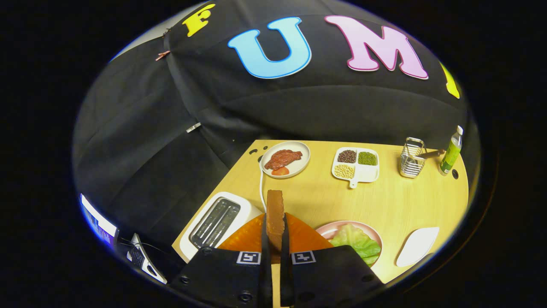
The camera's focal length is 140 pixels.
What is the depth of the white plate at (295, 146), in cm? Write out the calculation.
Real size ≈ 21.6 cm
Edge pixels: (261, 166), (309, 153)
Apparent size = √((309 - 261)² + (166 - 153)²) = 50 px
Distance = focal length · real size / apparent size = 140 · 21.6 / 50 = 60.5 cm
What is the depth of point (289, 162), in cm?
56.9
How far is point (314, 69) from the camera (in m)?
0.413
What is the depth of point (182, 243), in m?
0.210
